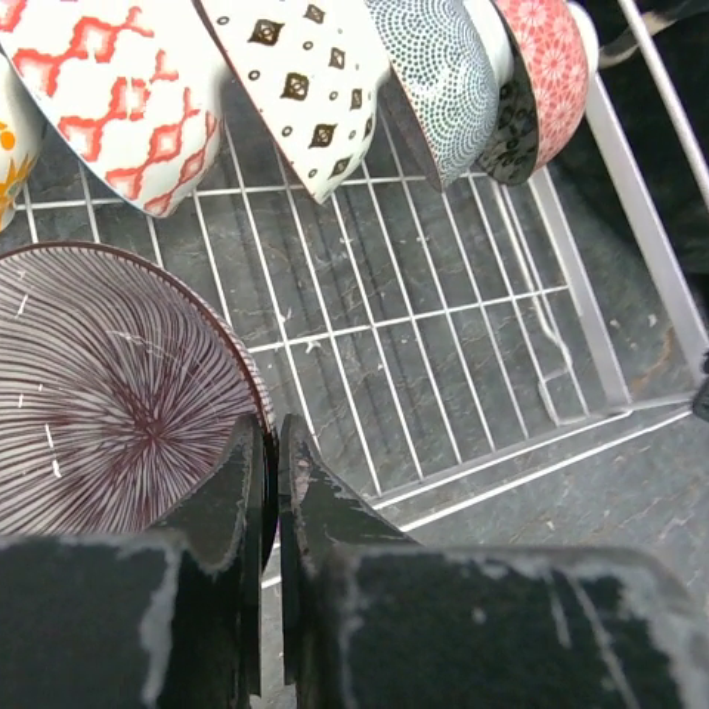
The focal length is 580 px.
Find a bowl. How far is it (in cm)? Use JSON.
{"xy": [123, 74], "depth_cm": 19.5}
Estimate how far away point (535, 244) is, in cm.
44.0
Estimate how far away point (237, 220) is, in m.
0.345
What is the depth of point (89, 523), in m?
0.171
